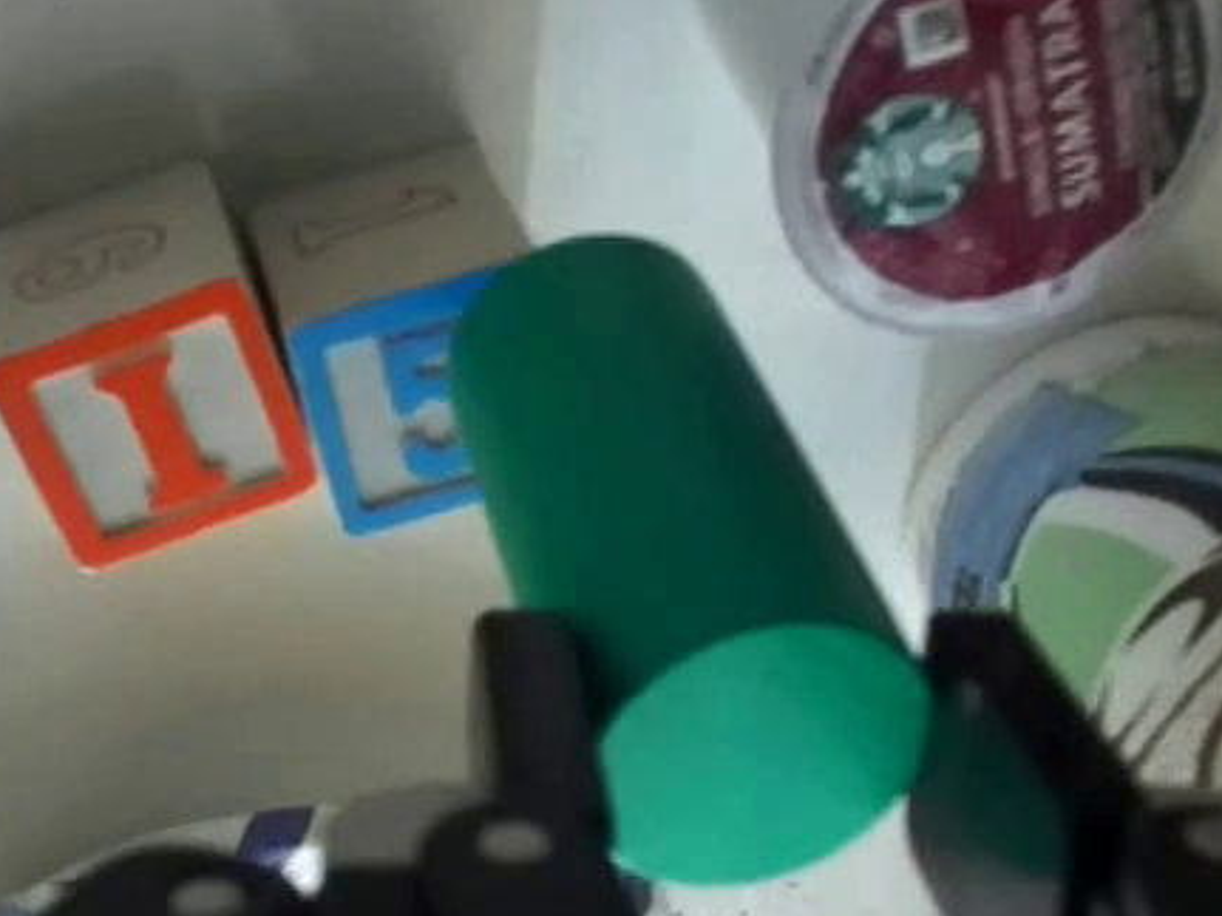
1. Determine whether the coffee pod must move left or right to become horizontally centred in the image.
left
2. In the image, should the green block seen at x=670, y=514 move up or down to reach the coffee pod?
up
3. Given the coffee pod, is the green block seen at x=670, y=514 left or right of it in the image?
left
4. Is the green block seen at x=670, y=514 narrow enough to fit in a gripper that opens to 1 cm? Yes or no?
no
